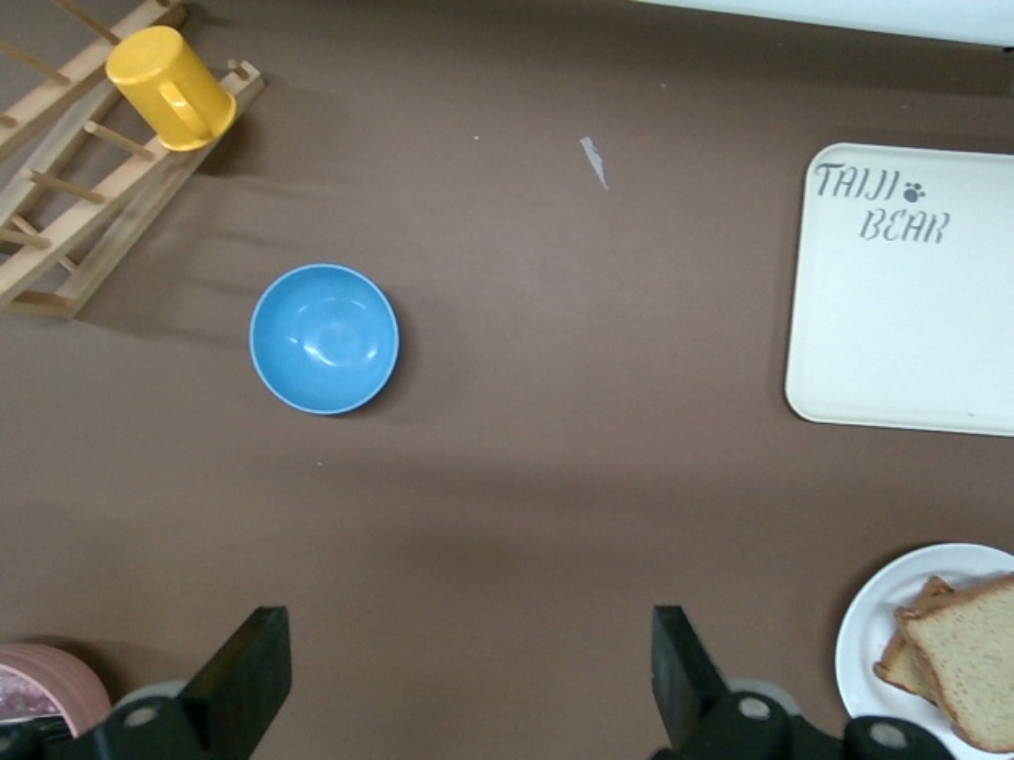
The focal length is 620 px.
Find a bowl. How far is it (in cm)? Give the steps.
Pixel: (322, 323)
Edge pixels: (324, 263), (324, 414)
Apparent size = 414 - 263 = 151 px
Real size ≈ 13.7 cm
Depth = focal length · real size / apparent size = 620 · 13.7 / 151 = 56.3 cm
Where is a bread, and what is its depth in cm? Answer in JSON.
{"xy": [959, 634], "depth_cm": 54.8}
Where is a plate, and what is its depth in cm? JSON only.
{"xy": [959, 562], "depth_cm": 57.9}
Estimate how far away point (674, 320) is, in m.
0.593
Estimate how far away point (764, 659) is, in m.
0.610
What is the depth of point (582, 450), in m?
0.602
